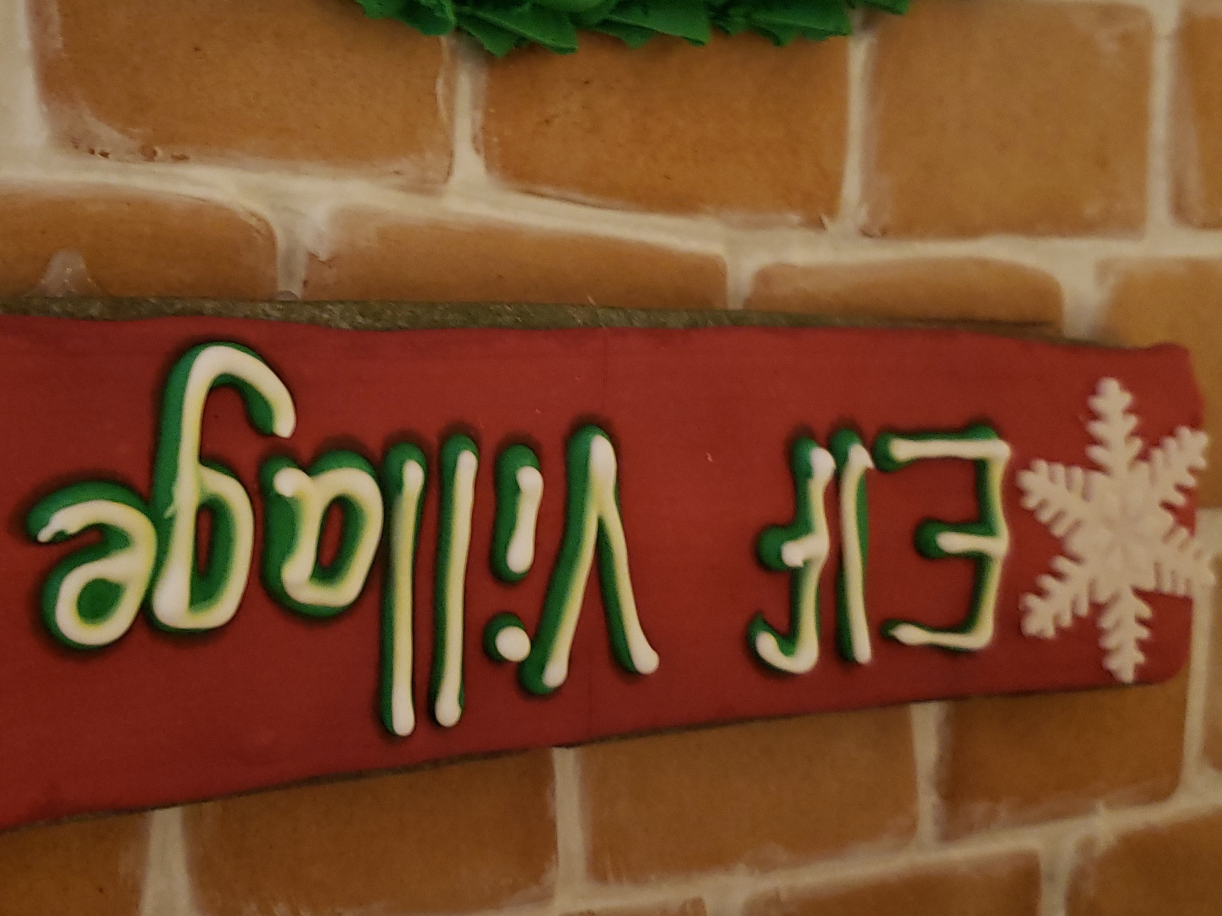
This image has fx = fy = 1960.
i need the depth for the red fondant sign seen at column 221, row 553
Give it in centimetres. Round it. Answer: 53
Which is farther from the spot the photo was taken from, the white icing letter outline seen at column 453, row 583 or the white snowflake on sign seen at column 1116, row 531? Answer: white snowflake on sign
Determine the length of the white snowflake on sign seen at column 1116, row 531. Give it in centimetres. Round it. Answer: 9
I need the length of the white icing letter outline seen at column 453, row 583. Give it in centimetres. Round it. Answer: 8
